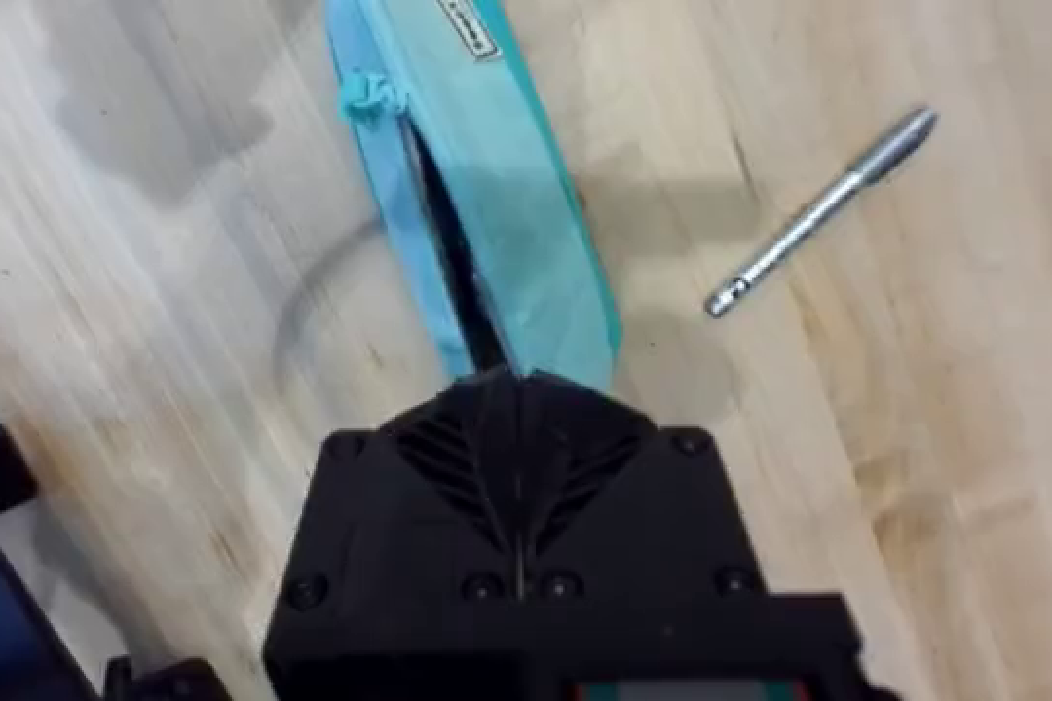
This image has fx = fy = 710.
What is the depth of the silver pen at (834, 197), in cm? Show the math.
Physical size ~ 14.5 cm
Edges: (705, 311), (934, 111)
Size in pixels = sqrt((934 - 705)**2 + (311 - 111)**2) = 304 px
Distance from the camera = focal length * physical size / size in pixels = 710 * 14.5 / 304 = 33.9 cm
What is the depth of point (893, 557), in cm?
40.6
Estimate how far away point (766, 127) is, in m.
0.352
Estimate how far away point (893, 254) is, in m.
0.367
